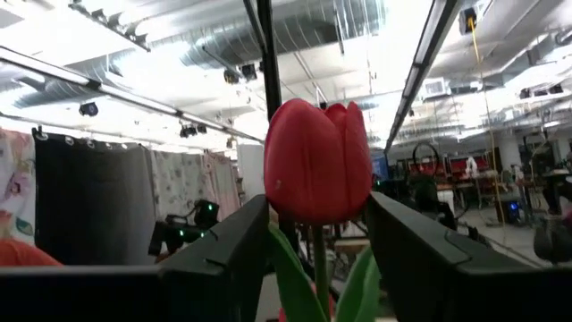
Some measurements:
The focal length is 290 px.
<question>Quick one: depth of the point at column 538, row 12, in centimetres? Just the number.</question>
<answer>326.4</answer>
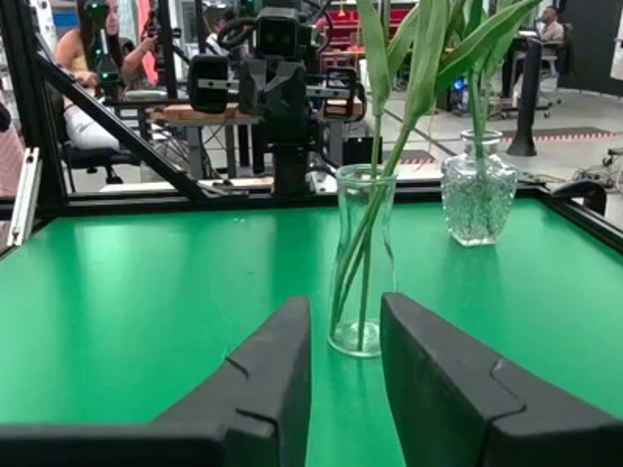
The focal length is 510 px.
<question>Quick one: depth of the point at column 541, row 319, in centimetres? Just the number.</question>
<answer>45.2</answer>
